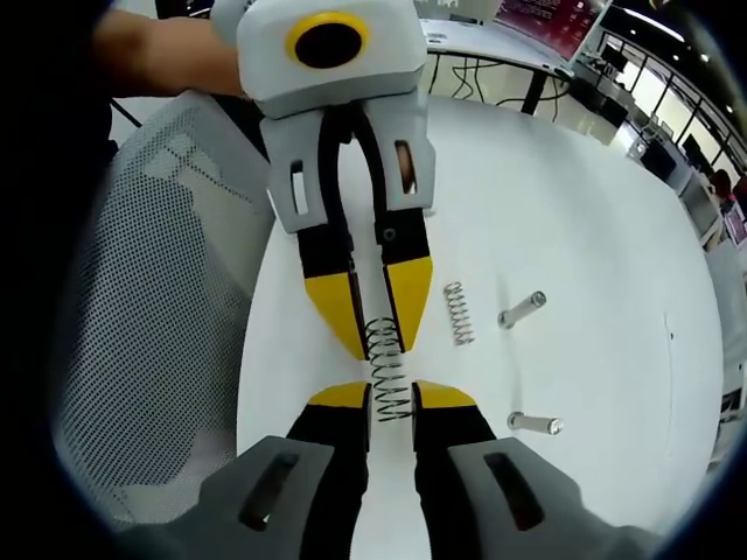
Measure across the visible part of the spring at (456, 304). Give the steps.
Actual size ≈ 5.3 cm
Opposite edges: (452, 282), (465, 343)
Size in the image = sqrt((465 - 452)^2 + (343 - 282)^2) = 62 px
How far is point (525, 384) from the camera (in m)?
0.171
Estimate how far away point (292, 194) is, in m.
0.104
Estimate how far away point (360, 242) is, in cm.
23.1
